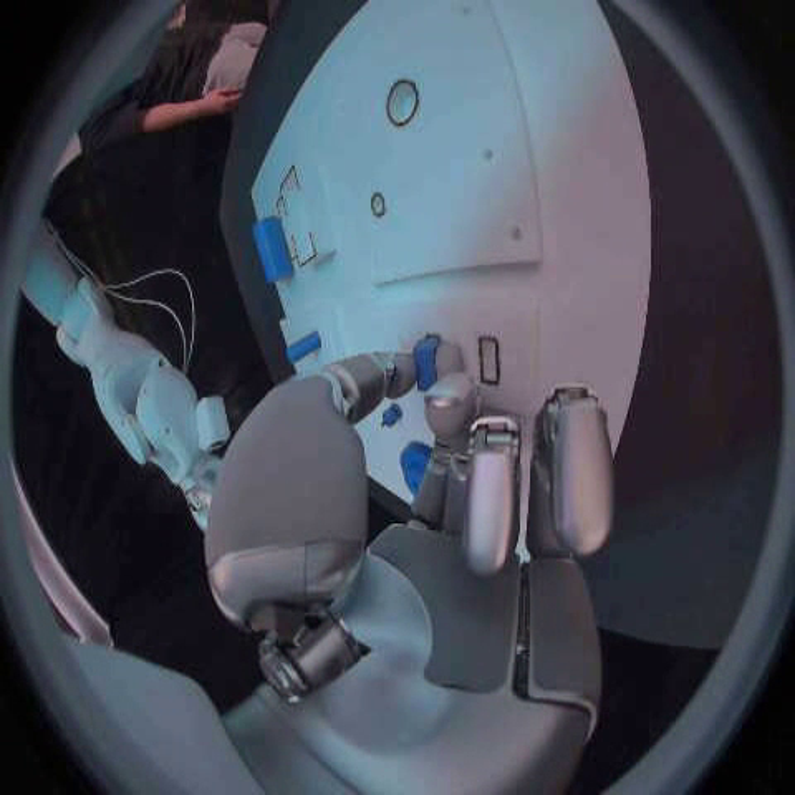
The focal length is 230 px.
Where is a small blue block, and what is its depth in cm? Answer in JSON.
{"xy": [269, 232], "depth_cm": 18.8}
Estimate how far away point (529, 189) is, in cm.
6.9
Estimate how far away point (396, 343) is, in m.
0.160
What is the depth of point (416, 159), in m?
0.090
